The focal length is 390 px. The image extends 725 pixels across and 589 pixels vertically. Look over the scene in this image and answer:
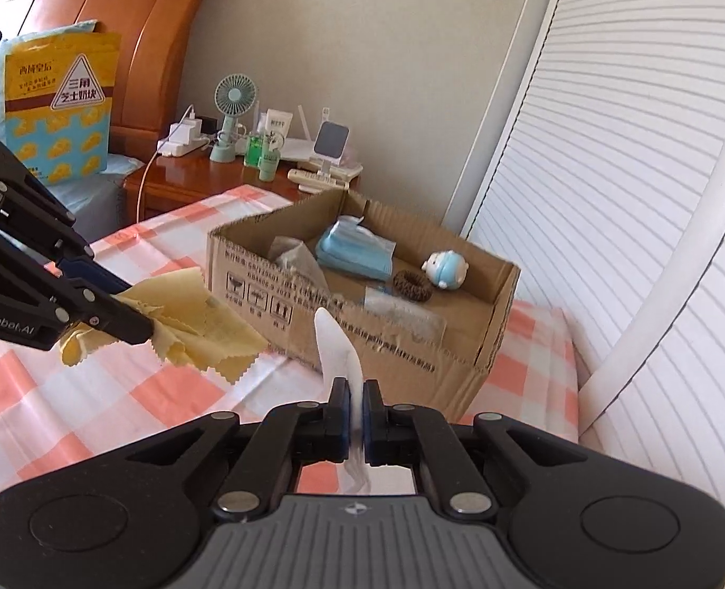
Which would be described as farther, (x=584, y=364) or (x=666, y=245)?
(x=584, y=364)

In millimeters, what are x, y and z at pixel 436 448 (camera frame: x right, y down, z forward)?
(15, 32, 77)

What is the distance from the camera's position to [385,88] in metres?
0.94

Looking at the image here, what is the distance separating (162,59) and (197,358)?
2.821ft

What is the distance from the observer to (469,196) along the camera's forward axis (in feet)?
3.50

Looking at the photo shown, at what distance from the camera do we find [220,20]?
820mm

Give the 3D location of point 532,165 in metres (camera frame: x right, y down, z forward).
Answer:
(0.369, -0.279, 0.768)

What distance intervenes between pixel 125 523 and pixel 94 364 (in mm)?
282

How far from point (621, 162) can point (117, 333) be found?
2.049 ft

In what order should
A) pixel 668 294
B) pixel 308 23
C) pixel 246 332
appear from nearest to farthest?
pixel 246 332, pixel 668 294, pixel 308 23

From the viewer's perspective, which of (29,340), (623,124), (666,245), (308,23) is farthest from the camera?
(308,23)

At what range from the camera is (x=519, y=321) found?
482 mm

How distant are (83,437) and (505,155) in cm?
101.4

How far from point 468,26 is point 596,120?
20.13 inches

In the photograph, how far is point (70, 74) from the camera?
0.51 m

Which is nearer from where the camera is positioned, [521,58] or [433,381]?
[433,381]

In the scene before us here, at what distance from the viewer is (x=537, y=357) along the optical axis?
43.0 centimetres

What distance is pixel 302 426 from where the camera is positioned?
9.2 centimetres

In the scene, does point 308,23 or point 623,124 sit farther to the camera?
point 308,23

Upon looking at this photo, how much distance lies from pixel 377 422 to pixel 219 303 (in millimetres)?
141

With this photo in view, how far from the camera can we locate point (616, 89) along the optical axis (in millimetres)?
483

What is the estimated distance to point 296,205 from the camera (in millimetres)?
425

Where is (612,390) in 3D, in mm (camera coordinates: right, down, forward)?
(276, 104, 361)
